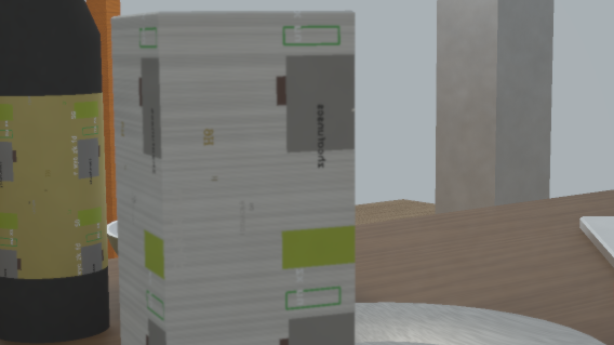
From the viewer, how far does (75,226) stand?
2.219 ft

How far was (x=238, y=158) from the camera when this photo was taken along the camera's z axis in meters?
0.39

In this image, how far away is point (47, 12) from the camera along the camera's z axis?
661 mm

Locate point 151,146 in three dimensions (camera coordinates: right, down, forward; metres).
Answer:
(-0.054, -0.009, 0.391)

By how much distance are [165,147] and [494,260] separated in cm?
59.2

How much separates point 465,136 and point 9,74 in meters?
1.45

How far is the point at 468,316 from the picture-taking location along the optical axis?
0.68 m

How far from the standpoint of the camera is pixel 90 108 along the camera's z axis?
0.68 m

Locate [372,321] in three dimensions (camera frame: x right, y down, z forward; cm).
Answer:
(4.0, 9.1, 68.3)

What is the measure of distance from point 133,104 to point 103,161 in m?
0.29

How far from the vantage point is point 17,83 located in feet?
2.16

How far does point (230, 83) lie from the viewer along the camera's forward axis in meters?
0.39

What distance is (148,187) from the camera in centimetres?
39.8

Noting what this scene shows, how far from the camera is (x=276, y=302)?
1.325 ft

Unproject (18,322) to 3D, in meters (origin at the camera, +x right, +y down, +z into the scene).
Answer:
(-0.175, 0.092, 0.676)
